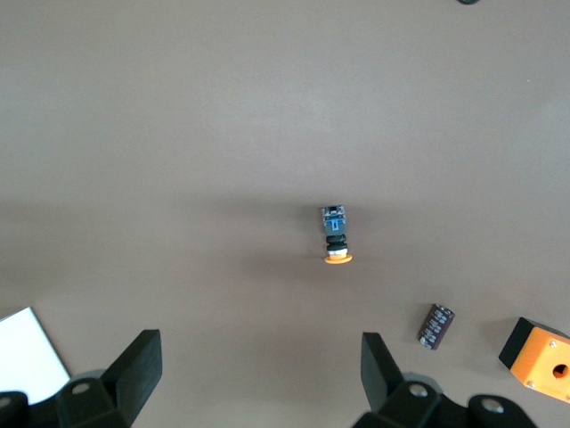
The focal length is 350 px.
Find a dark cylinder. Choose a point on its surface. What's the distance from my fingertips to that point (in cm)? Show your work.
Where the fingertips would meet: at (264, 341), depth ~ 16.4 cm
Dark cylinder: at (436, 325), depth ~ 50.1 cm
Ahead = object depth - fingertip depth = 50.1 - 16.4 = 33.7 cm
Right of the fingertips ~ 23.0 cm
Down from the fingertips ~ 10.2 cm
Distance = sqrt(ahead**2 + right**2 + down**2) = sqrt(33.7**2 + 23.0**2 + 10.2**2) = 42.1 cm
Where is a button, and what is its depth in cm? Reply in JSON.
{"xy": [335, 235], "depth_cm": 48.2}
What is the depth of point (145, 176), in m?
0.507
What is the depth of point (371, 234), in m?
0.507
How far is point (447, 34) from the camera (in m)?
0.453
